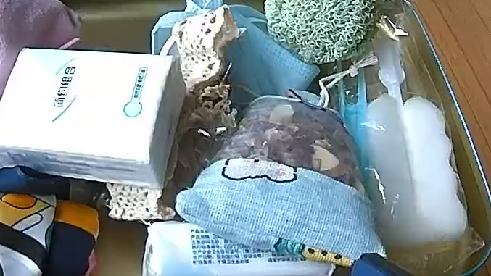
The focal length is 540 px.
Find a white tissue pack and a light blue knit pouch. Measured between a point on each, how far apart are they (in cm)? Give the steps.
White tissue pack: at (88, 114), depth: about 20.3 cm
Light blue knit pouch: at (269, 211), depth: about 18.9 cm
Gap across the image: about 7.5 cm
Depth gap = 20.3 - 18.9 = 1.4 cm
Distance = sqrt(gap across the image^2 + depth gap^2) = sqrt(7.5^2 + 1.4^2) = 7.6 cm
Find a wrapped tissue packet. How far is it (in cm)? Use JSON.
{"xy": [217, 269], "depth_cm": 19.4}
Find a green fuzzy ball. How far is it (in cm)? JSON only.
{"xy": [320, 6], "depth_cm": 26.5}
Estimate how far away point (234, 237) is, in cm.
19.1
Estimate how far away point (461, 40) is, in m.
0.849
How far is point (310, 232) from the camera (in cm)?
18.5
